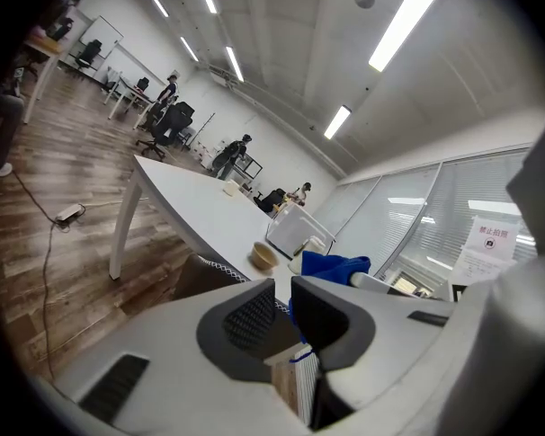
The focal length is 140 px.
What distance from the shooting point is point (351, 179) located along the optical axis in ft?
9.893

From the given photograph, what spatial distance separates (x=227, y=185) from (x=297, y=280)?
90.4cm

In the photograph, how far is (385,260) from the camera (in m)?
0.911

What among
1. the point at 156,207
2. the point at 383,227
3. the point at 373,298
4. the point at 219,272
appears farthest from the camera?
the point at 383,227

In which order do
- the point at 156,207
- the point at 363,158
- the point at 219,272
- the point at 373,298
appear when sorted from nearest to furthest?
the point at 373,298, the point at 219,272, the point at 156,207, the point at 363,158

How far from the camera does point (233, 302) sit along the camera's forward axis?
0.212 feet

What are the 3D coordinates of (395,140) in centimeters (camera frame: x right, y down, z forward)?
(259.9, -163.2, 197.7)

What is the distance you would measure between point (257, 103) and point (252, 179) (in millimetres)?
2447

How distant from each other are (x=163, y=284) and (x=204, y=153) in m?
4.110

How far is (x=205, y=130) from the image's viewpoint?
3695 millimetres

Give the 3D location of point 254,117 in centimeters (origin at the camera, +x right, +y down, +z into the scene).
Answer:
(-59.8, -321.9, 369.9)

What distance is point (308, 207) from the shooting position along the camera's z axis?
3963mm

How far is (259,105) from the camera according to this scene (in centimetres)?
337.8

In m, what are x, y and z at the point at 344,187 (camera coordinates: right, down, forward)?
(1.819, -0.764, 3.093)

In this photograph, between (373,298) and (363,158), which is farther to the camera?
(363,158)

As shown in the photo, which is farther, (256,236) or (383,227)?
(383,227)

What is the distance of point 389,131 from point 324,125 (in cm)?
181.6

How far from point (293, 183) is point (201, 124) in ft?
12.031

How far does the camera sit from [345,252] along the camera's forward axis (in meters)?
1.484

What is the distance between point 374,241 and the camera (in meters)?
1.176

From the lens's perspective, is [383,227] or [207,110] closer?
[383,227]

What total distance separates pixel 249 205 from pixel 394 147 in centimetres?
306.7

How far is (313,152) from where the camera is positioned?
3.812 meters
